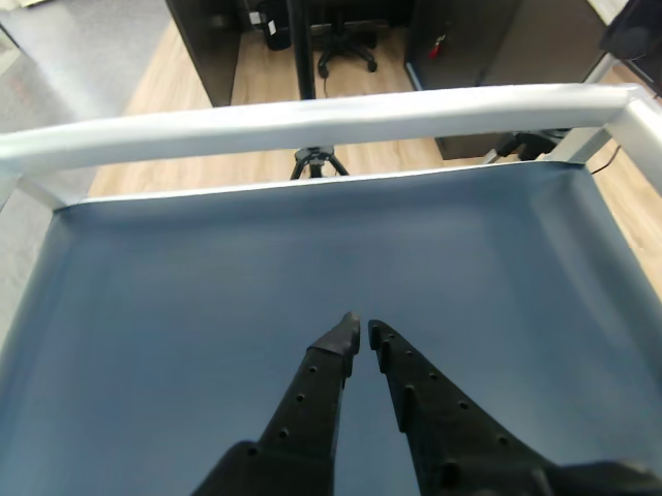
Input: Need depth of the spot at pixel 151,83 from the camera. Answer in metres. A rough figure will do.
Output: 1.57 m.
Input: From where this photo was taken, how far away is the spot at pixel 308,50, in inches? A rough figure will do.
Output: 17 in.
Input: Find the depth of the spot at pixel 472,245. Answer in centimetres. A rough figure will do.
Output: 26 cm.
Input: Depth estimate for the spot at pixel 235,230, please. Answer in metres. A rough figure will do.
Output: 0.28 m.
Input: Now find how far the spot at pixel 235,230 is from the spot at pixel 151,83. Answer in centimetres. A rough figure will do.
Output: 191 cm.
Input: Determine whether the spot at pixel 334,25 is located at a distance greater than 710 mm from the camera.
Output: Yep.
